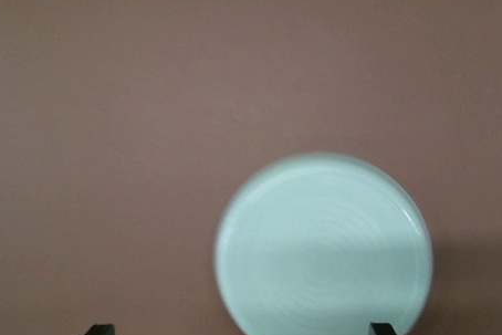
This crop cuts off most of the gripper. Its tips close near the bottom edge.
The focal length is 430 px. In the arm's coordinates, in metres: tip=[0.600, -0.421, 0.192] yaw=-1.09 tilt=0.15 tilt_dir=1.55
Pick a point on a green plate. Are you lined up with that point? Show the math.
Green plate: at (325, 251)
Where the gripper would land: (286, 242)
Gap right in the image ≈ 0.031 m
Gap up in the image ≈ -0.007 m
Image right, in the arm's axes = (cos(yaw), sin(yaw)) = (cos(-1.09), sin(-1.09)) = (0.462, -0.887)
Image up, in the arm's axes = (-sin(yaw), cos(yaw)) = (0.887, 0.462)
Move = gap right × image right + gap up × image up = 0.031 × (0.462, -0.887) + (-0.007) × (0.887, 0.462) = (0.008, -0.031) m
New position = tip + move = (0.600, -0.421) + (0.008, -0.031) = (0.608, -0.452) m
Distance to move = √(0.008² + (-0.031)²) = 0.032 m
Lined up (within 0.02 m)? 0.032 ≥ 0.02, so no
